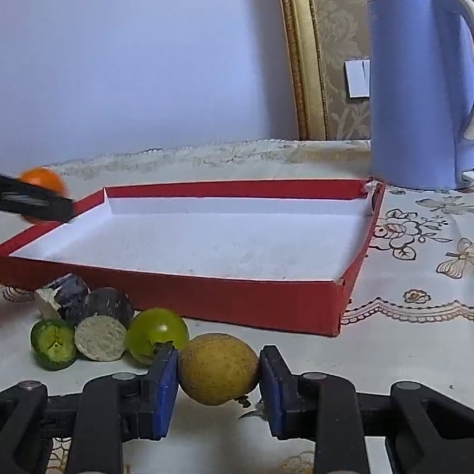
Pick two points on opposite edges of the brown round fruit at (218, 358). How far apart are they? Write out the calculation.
True size ≈ 2.3 cm
Opposite edges: (218, 406), (219, 333)
Size in pixels = √((219 − 218)² + (406 − 333)²) = 73 px
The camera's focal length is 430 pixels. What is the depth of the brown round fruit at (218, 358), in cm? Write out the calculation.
Distance from the camera = focal length × true size ÷ size in pixels = 430 × 2.3 ÷ 73 = 13.5 cm
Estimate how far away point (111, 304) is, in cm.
25.5
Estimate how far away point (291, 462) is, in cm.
16.4
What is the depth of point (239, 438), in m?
0.182
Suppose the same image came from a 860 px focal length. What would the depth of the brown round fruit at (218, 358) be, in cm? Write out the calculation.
Distance from the camera = focal length × true size ÷ size in pixels = 860 × 2.3 ÷ 73 = 27.1 cm
